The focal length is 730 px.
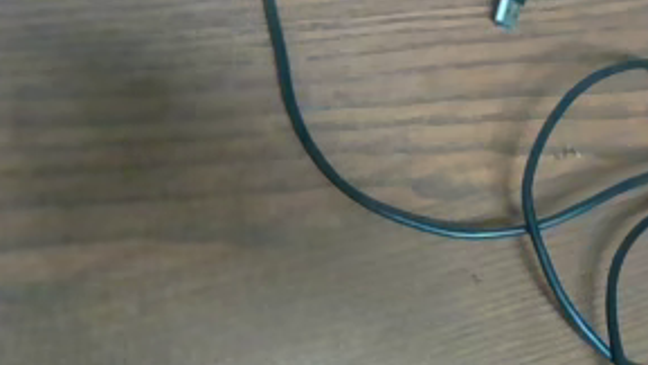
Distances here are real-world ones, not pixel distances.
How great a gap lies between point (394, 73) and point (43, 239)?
16.2 centimetres

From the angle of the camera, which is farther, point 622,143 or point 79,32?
point 622,143

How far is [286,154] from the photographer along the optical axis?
12.41 inches

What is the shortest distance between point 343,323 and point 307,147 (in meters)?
0.08

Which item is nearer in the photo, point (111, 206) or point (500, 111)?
point (111, 206)

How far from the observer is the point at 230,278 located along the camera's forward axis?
0.959ft

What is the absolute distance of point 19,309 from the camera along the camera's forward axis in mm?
277

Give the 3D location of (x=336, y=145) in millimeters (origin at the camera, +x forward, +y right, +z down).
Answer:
(320, 6, -15)

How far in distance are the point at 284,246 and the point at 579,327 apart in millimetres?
131

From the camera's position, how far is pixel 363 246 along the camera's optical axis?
0.30 meters

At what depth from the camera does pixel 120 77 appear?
31.6cm

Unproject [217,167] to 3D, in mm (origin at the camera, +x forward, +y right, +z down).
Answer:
(308, -43, -5)

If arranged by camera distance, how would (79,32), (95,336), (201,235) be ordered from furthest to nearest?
(79,32) > (201,235) > (95,336)

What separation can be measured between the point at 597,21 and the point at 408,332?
0.19m

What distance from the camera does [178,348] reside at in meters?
0.28

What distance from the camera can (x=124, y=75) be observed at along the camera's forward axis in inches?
12.47

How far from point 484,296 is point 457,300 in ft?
0.04

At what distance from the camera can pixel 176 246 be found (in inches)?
11.56

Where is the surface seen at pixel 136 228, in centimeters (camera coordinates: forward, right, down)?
(29.4, -7.2, 1.9)

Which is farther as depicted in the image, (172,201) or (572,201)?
(572,201)

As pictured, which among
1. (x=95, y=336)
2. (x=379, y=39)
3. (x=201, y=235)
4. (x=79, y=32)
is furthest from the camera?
(x=379, y=39)

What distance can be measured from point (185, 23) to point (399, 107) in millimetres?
98

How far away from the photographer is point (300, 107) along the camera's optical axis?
12.77 inches
